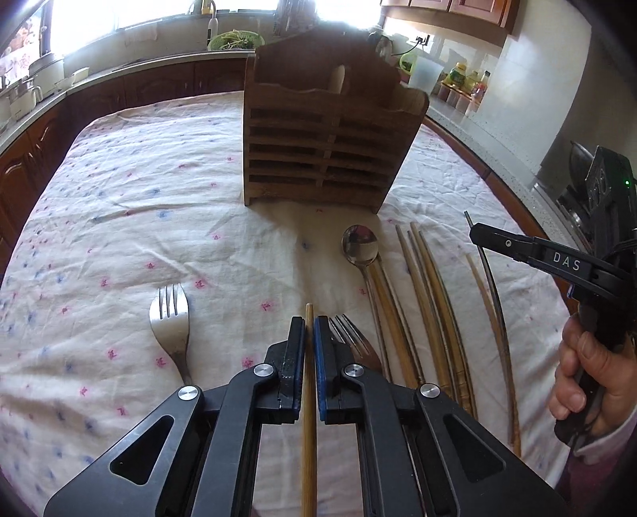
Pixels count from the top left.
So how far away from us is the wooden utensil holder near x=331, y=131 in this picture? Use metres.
Roughly 0.176 metres.
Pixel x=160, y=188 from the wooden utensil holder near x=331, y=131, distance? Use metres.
approx 0.184 metres
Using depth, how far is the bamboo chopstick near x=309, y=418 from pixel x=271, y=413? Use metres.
Around 0.054 metres, point to point.
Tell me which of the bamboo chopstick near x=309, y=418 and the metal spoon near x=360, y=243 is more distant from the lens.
The metal spoon, I'd say.
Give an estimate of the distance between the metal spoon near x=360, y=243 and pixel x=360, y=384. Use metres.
Somewhere around 0.148 metres.
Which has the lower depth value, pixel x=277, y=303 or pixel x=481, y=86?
The closer one is pixel x=277, y=303.
